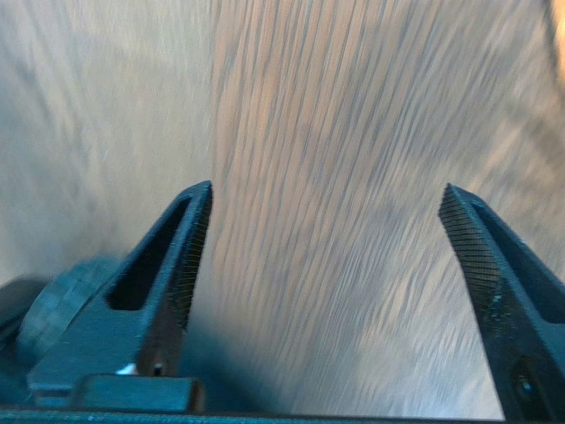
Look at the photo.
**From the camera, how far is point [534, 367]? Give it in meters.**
About 0.069 m

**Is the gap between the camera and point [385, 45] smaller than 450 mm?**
Yes

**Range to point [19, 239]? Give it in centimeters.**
About 60.8 cm

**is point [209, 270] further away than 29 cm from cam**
Yes

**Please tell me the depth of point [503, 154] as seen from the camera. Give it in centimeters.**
About 19.1 cm

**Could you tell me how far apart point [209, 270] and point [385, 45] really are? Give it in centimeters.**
About 27.5 cm

